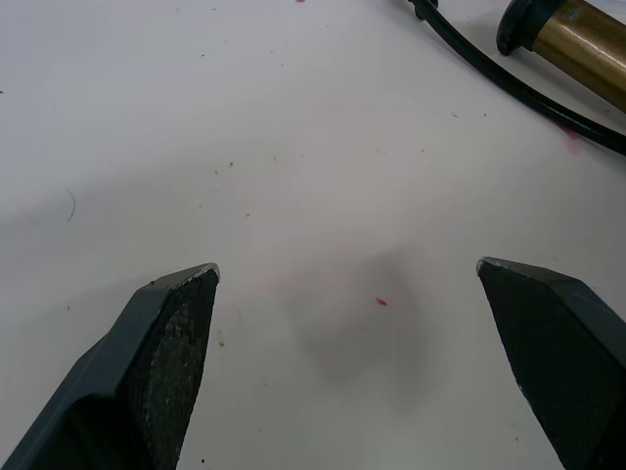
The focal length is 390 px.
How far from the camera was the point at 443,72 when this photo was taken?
0.635ft

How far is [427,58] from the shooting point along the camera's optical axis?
0.650 ft

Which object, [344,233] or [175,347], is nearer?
[175,347]

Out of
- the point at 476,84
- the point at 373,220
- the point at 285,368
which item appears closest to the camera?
the point at 285,368

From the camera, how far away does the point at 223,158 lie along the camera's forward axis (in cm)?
15.3

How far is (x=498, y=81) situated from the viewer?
0.191 metres

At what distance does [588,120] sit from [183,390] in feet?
0.671

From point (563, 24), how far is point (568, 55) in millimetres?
15

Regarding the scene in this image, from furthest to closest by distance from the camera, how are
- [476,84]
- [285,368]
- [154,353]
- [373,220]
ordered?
1. [476,84]
2. [373,220]
3. [285,368]
4. [154,353]

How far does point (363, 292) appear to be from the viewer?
13.0cm

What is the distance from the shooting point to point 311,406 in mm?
109

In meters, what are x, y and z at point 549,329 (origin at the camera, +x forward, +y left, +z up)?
(0.072, -0.045, -0.018)

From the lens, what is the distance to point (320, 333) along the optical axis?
0.122m

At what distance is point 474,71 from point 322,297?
151mm

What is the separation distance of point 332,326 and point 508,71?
0.172 metres

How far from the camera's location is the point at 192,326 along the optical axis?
0.082m

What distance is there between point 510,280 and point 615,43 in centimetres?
16.5

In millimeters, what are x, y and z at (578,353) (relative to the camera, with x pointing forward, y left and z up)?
(65, -46, -20)

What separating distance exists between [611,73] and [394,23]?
10.9 cm

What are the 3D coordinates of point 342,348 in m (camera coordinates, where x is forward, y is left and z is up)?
(0.120, -0.010, -0.035)

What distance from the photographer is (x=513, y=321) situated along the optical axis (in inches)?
3.38

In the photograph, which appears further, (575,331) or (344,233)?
(344,233)

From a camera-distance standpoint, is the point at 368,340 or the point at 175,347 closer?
the point at 175,347
